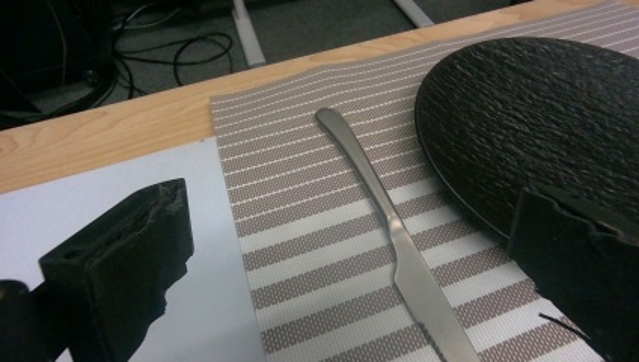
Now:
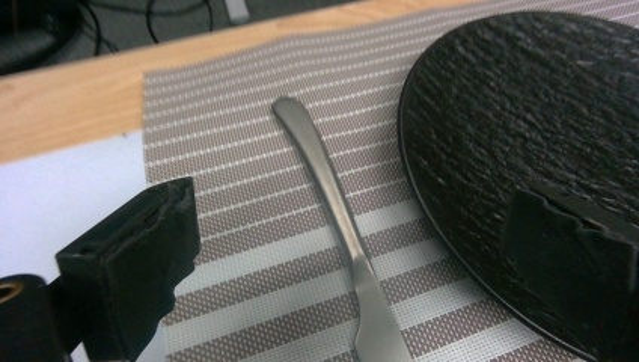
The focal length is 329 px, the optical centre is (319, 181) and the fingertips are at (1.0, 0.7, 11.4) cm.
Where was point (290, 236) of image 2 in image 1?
[337, 206]
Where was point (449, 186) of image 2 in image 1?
[458, 163]
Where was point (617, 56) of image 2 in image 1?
[584, 67]
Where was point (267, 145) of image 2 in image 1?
[313, 144]
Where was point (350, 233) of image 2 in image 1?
[385, 202]
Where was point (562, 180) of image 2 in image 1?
[548, 158]
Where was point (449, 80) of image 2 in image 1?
[452, 90]
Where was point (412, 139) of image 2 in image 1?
[427, 130]
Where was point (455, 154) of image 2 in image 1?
[461, 142]
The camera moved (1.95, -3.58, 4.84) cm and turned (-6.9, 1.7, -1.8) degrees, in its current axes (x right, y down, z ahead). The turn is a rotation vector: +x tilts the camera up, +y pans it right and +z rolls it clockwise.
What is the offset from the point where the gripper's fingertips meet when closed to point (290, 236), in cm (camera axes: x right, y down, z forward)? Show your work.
Same point in image 1: (337, 206)
Lens distortion: small
With the camera's turn undone = (337, 206) rotated by (6.9, -1.7, 1.8) degrees = (327, 167)
Disparity in y = 167 − 236 = -69 px
Pixels from centre = 167 − 181 = -14 px
Depth = (focal length × move down − pixels from centre × move ahead) ÷ disparity = (329 × (-3.58) − (-14) × 4.84) ÷ (-69) = (-1177.82 − (-67.76)) ÷ (-69) = -1110.06 ÷ (-69) = 16.1 cm
Right of the camera = (x − centre x) × depth ÷ focal length = (290 − 319) × 16.1 ÷ 329 = -1.4 cm
Down from the camera = (y − centre y) × depth ÷ focal length = (236 − 181) × 16.1 ÷ 329 = 2.7 cm
From the fingertips = (right, down, depth) − fingertips = (-1.4, 2.7, 16.1) − (1.0, 0.7, 11.4) = (-2.4, 2.0, 4.7) cm
Between the fingers? no
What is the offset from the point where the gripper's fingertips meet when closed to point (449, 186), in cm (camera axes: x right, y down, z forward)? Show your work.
Same point in image 1: (458, 163)
Lens distortion: small
With the camera's turn undone = (458, 163) rotated by (6.9, -1.7, 1.8) degrees = (449, 128)
Disparity in y = 128 − 186 = -58 px
Pixels from centre = 128 − 181 = -53 px
Depth = (focal length × move down − pixels from centre × move ahead) ÷ disparity = (329 × (-3.58) − (-53) × 4.84) ÷ (-58) = (-1177.82 − (-256.52)) ÷ (-58) = -921.3 ÷ (-58) = 15.9 cm
Right of the camera = (x − centre x) × depth ÷ focal length = (449 − 319) × 15.9 ÷ 329 = 6.3 cm
Down from the camera = (y − centre y) × depth ÷ focal length = (186 − 181) × 15.9 ÷ 329 = 0.2 cm
From the fingertips = (right, down, depth) − fingertips = (6.3, 0.2, 15.9) − (1.0, 0.7, 11.4) = (5.3, -0.5, 4.5) cm
Between the fingers? no
